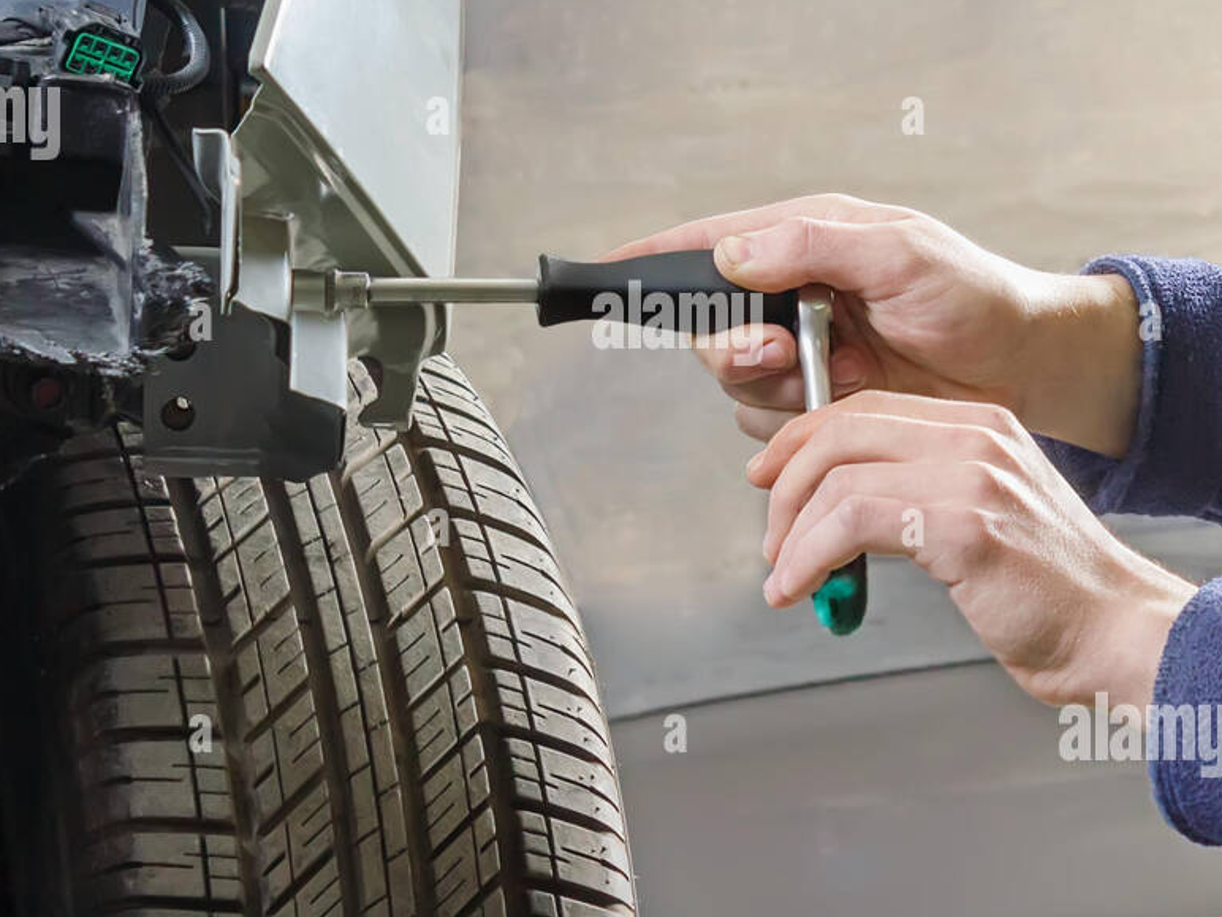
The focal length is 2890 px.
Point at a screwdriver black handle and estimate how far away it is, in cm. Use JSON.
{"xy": [657, 293], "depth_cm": 98.4}
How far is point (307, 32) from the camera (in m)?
0.916
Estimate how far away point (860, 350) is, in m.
1.085
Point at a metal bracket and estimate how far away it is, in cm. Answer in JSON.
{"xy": [309, 300], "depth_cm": 97.4}
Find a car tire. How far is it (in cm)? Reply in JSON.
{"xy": [320, 741], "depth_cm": 112.9}
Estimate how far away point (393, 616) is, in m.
1.155
